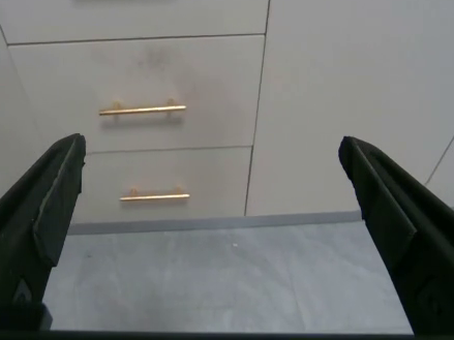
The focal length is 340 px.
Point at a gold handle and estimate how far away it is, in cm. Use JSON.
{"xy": [116, 111], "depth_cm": 59.7}
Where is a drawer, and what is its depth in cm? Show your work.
Position in the image: (199, 71)
Edge pixels: (29, 99), (257, 90)
Span in pixels = √((257 − 29)² + (99 − 90)²) = 228 px
Real span ≈ 39.9 cm
Distance = focal length × real span ÷ span in pixels = 340 × 39.9 ÷ 228 = 59.5 cm
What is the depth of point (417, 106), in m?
0.630
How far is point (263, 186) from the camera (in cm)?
76.1
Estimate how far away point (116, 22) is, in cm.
50.7
